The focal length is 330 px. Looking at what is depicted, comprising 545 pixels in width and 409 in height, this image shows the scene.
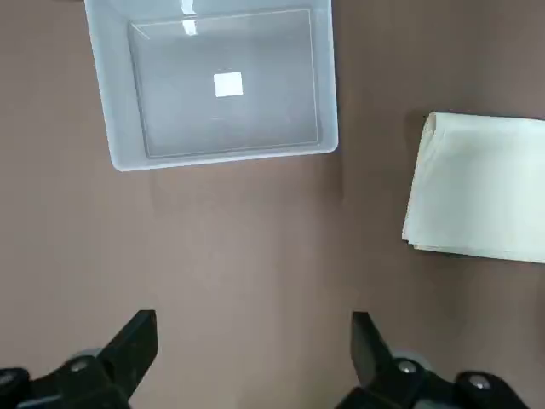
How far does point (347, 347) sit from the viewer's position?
0.618 metres

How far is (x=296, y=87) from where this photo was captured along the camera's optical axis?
549 mm

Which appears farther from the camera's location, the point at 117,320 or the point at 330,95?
the point at 117,320

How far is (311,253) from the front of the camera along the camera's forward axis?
59.1 centimetres

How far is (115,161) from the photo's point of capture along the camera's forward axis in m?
0.476

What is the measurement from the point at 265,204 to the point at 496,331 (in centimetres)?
49.3

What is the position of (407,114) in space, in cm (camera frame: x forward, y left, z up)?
(55.2, -22.4, 15.9)

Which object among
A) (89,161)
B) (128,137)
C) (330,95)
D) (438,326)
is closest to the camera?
(330,95)

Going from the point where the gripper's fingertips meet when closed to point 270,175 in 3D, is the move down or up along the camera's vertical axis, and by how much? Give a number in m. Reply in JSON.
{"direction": "up", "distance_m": 0.108}

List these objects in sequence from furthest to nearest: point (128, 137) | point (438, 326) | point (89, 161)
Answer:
1. point (438, 326)
2. point (89, 161)
3. point (128, 137)

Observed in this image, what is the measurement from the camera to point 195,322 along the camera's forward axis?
615 millimetres

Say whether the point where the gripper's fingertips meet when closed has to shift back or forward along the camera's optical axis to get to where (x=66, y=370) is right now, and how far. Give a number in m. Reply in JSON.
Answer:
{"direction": "back", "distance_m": 0.061}

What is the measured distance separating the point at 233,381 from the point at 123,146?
1.551 feet

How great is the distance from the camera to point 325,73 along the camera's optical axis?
49.1 centimetres

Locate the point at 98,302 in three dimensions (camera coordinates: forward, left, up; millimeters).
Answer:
(610, 327, -173)

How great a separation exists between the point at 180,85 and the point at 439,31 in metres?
0.433

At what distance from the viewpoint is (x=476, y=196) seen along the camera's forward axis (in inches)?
21.85

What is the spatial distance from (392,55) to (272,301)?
468 mm

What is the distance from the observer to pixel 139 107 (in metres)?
0.556

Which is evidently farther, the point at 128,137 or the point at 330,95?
the point at 128,137

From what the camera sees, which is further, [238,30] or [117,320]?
[117,320]

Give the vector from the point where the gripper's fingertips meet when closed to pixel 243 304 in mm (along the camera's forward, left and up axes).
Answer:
(452, 47, -125)

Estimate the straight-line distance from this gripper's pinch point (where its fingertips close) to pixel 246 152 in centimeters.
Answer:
41.5

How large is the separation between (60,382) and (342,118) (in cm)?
53.4

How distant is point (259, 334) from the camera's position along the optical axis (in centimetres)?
61.7

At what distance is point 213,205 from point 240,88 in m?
0.204

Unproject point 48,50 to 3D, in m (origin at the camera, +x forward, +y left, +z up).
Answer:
(0.538, 0.371, 0.261)
